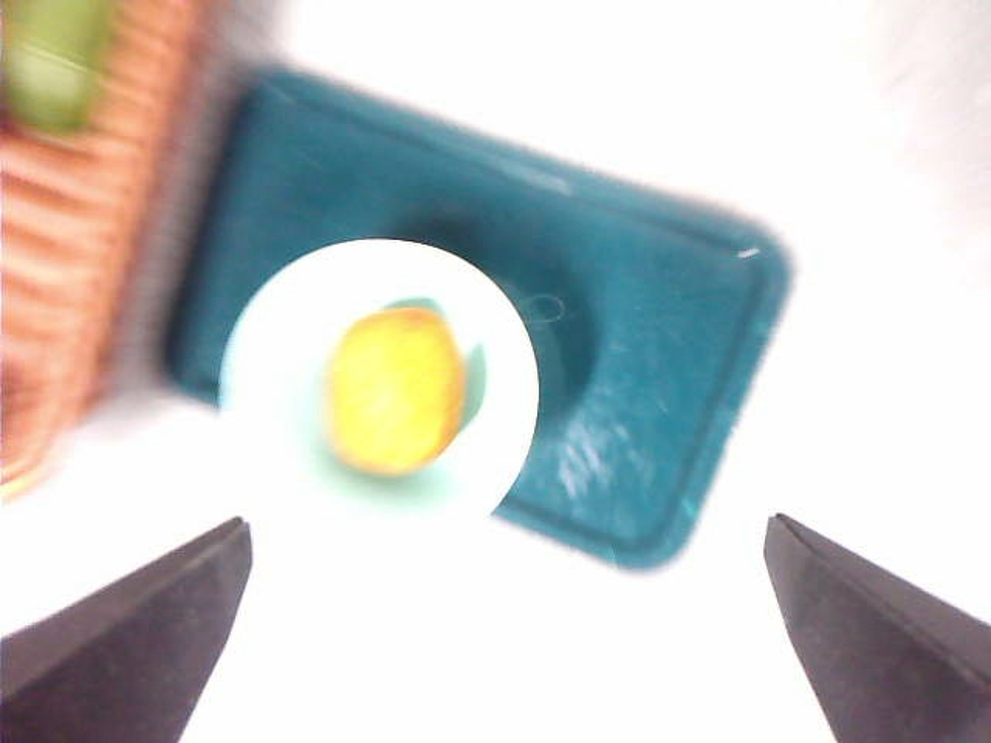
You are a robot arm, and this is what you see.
the dark teal plate at (644, 293) horizontal side vs hand	Right
estimated depth of the green fruit at (56, 39)	11 inches
the green fruit at (56, 39) left/right of gripper	Left
remaining fingertip advance to the dark teal plate at (644, 293)	8 inches
Up/down (gripper camera) from the tool axis to the green fruit at (56, 39)	Up
